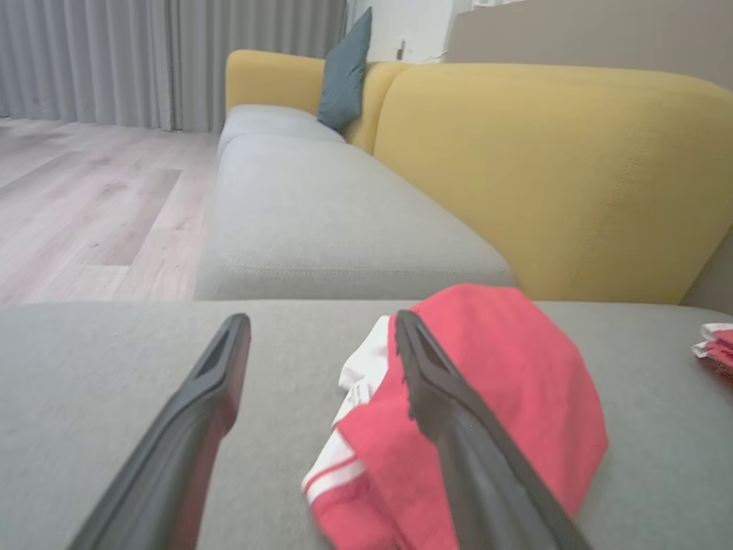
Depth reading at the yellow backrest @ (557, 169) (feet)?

2.3

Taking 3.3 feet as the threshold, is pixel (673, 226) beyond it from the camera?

No.

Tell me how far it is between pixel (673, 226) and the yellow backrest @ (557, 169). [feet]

0.7

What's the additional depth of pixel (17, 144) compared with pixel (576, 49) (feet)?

3.3

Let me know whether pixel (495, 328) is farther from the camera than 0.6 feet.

Yes.

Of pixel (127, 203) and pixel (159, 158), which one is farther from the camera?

pixel (159, 158)

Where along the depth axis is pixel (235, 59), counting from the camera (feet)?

8.0

